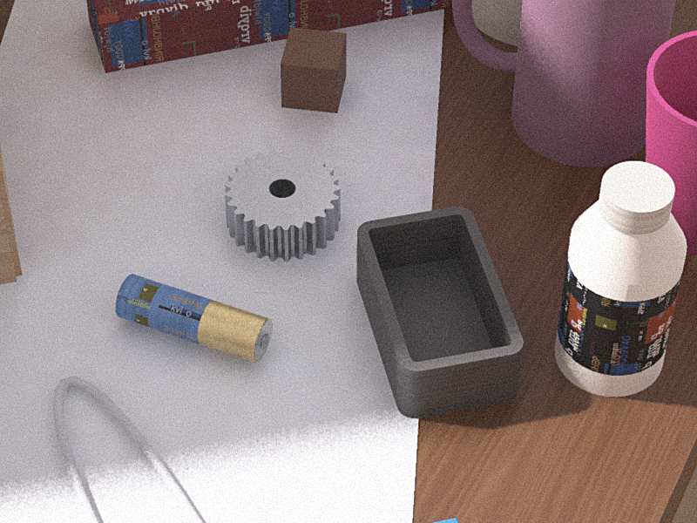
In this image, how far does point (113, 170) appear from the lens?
2.917 ft

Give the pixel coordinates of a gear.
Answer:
(282, 205)

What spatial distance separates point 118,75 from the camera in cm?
93.8

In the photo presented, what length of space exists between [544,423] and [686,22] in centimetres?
29.4

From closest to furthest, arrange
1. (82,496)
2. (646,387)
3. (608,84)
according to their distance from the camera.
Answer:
(82,496)
(646,387)
(608,84)

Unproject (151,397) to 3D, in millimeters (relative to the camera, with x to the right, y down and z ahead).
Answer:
(-88, 61, 790)

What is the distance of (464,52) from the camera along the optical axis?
953 millimetres

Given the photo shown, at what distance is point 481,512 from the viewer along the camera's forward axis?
750 millimetres

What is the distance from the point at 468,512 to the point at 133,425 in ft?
0.49

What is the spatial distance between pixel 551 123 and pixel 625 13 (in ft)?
0.26

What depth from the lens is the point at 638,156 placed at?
899mm

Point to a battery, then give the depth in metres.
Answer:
(193,317), 0.798 metres

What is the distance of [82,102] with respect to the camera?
3.030 ft

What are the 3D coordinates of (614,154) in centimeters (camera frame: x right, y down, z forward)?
(13.4, -5.4, 89.0)

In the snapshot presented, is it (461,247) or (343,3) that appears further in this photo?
(343,3)

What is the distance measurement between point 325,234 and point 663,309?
0.570 ft

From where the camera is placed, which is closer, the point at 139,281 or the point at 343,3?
the point at 139,281

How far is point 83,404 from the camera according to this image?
0.79 meters

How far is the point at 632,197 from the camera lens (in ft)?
2.38
